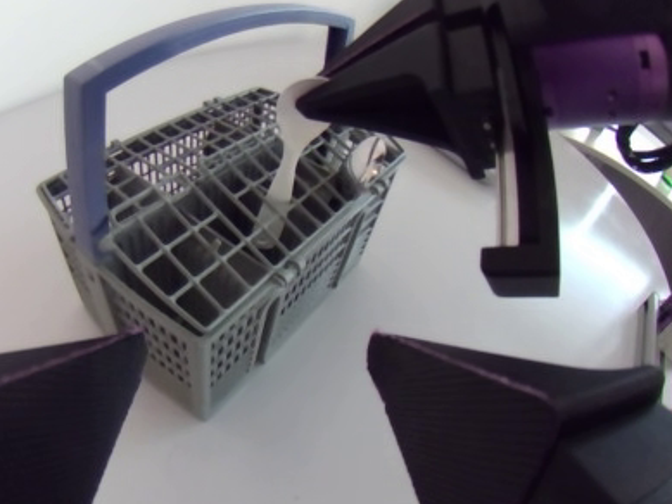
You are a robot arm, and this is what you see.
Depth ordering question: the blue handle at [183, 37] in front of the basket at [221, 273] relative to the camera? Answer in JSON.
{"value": true}

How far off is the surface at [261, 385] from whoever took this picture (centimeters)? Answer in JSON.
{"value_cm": 26.2}

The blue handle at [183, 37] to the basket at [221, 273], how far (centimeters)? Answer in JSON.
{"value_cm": 10.9}

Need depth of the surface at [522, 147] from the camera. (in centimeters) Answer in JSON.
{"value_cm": 9.6}

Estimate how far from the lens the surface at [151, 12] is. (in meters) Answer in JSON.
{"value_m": 0.532}

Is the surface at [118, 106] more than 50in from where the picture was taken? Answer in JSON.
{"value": false}

